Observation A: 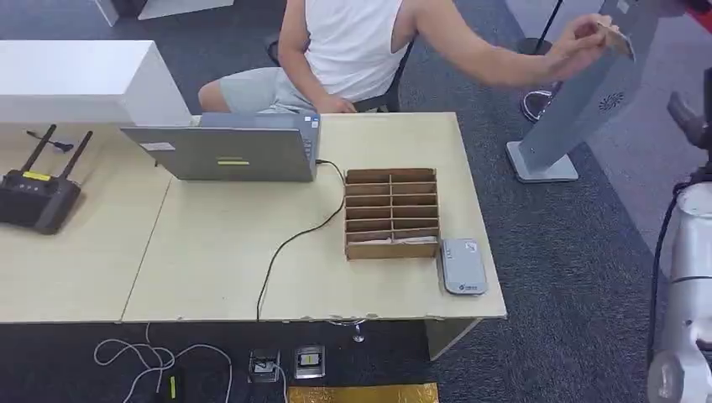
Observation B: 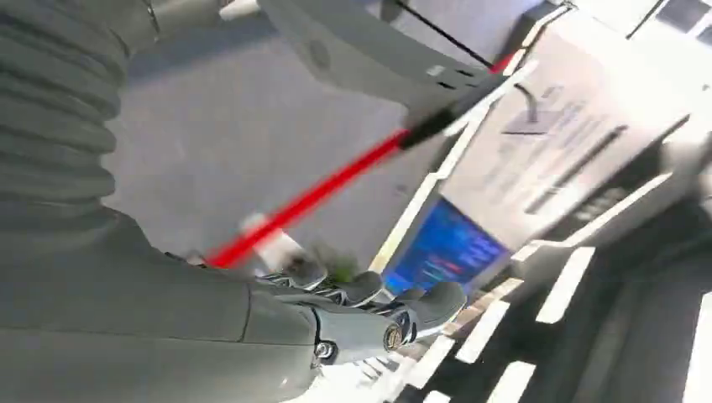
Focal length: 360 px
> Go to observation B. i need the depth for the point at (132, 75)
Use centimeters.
137 cm
